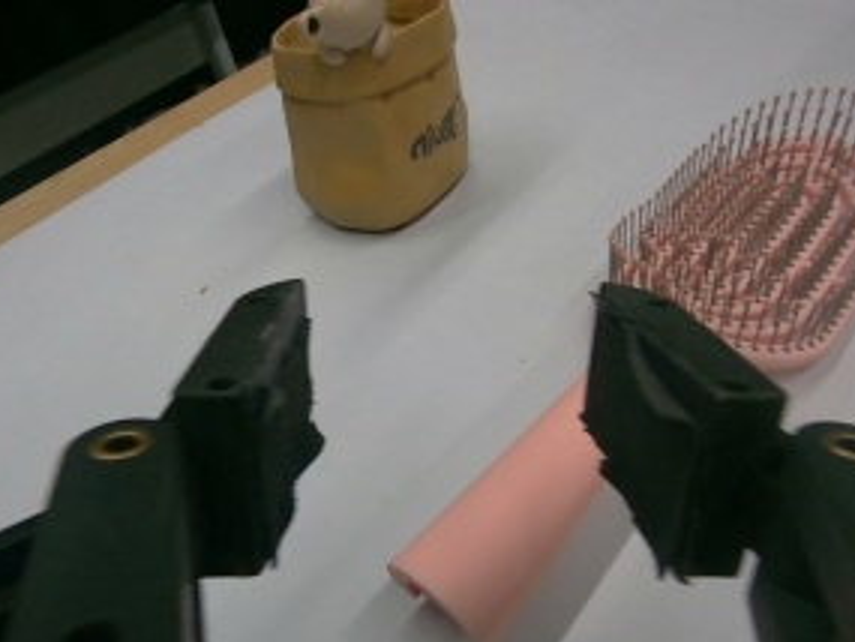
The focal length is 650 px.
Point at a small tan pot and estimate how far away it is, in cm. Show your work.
Location: (373, 112)
Edges: (364, 49), (397, 226)
Size in pixels = √((397 − 364)² + (226 − 49)²) = 180 px
Actual size ≈ 7.2 cm
Depth = focal length × actual size ÷ size in pixels = 650 × 7.2 ÷ 180 = 26.0 cm
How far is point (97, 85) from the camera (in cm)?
158.3
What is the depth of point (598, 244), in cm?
25.7
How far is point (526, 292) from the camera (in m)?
0.245
